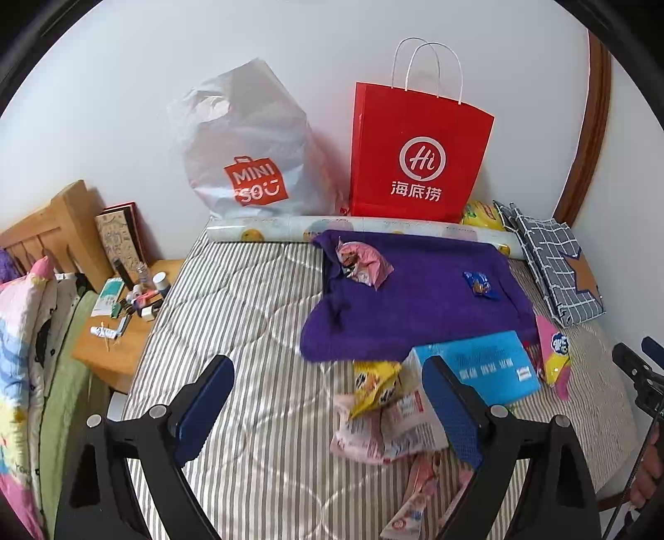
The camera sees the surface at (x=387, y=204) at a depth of 452 mm.
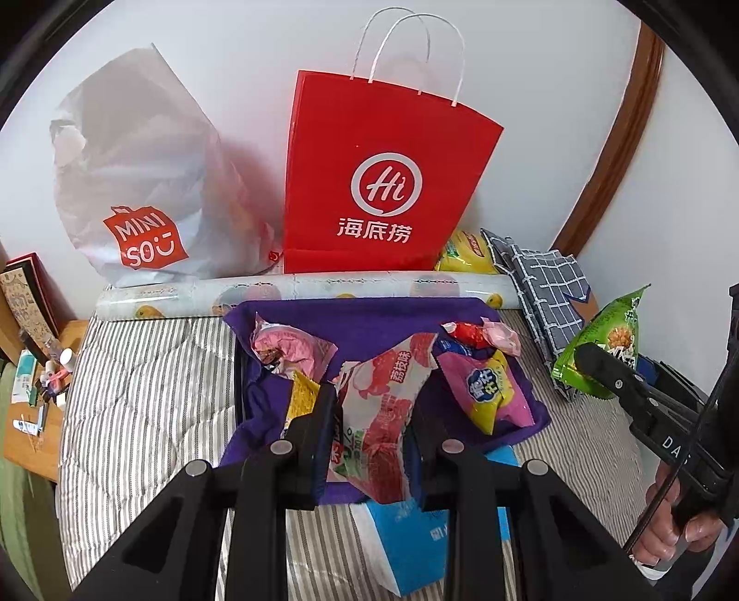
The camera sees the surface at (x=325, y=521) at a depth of 207 mm.
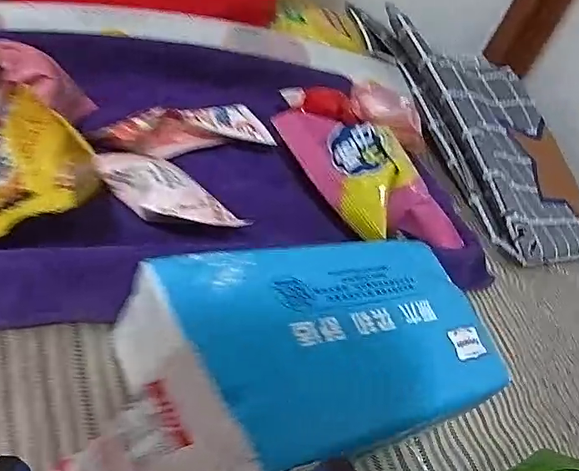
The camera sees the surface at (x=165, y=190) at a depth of 247 mm.
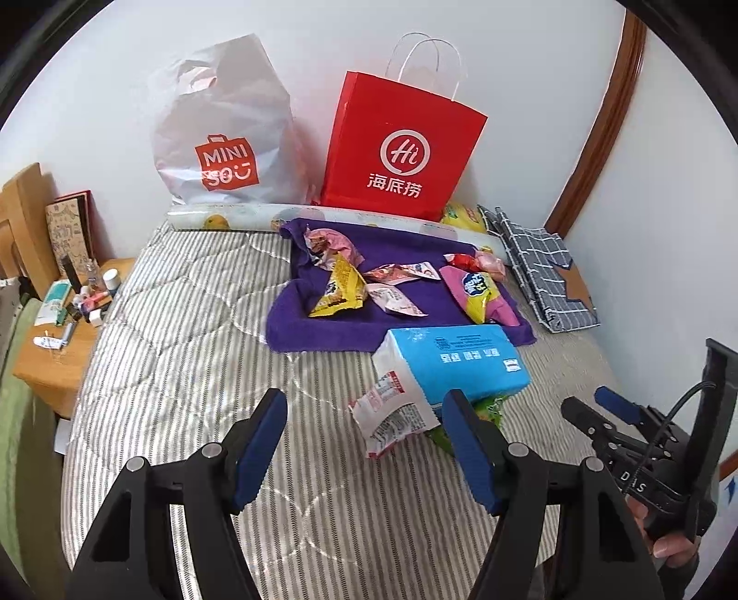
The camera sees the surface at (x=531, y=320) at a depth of 456 mm.
